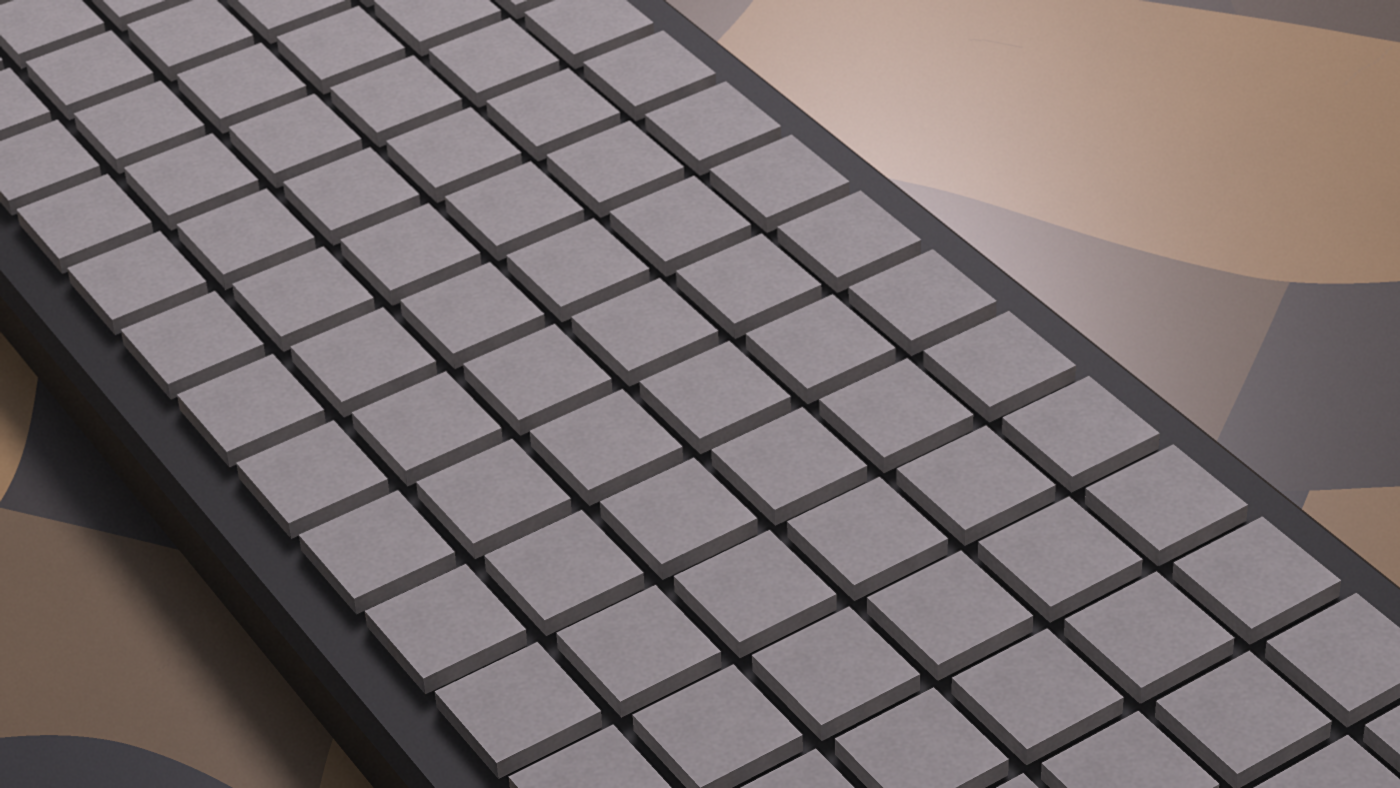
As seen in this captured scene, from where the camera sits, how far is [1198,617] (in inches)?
16.99

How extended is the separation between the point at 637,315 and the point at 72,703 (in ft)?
0.336

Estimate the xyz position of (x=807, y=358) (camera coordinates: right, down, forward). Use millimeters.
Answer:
(16, -5, 477)

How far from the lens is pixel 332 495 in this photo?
457 millimetres

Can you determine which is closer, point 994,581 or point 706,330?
point 994,581

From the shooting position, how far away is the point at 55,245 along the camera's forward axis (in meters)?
0.505

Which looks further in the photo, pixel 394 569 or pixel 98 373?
pixel 98 373

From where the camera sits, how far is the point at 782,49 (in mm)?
570

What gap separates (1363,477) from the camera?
0.477m

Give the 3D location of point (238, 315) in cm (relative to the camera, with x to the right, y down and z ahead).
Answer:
(-7.1, -1.2, 49.4)

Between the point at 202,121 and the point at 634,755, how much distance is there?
0.168 meters

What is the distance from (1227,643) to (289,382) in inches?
5.68

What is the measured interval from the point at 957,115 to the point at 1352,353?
0.290ft

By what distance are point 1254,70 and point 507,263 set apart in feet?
0.475

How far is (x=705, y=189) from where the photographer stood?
0.510m

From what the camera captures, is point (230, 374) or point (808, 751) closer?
point (808, 751)

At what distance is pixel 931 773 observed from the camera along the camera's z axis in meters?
0.412

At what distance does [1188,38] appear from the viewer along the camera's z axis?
22.37 inches

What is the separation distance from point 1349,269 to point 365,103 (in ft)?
0.534

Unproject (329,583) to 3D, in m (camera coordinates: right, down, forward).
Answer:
(-0.052, 0.026, 0.447)

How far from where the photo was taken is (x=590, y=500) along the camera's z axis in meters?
0.457
